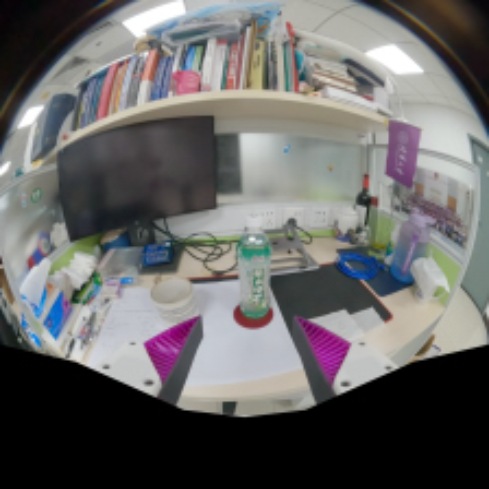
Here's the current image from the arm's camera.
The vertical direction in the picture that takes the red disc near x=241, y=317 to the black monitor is up.
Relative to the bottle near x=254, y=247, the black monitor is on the left in the image.
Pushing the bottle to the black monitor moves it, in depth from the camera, farther
